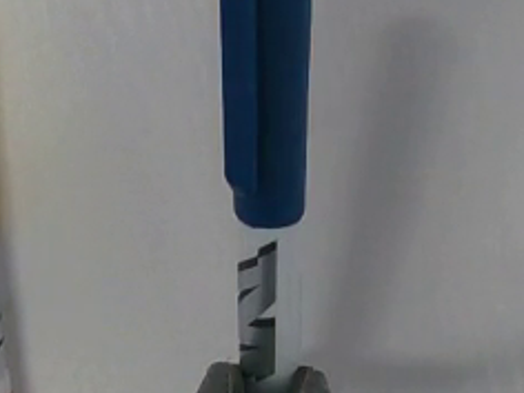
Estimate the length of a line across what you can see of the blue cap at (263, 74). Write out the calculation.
Actual size ≈ 1.2 cm
Opposite edges: (223, 74), (307, 74)
Apparent size = 307 − 223 = 84 px
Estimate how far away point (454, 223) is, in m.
0.171
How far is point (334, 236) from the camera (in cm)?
17.1
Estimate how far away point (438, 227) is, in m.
0.171
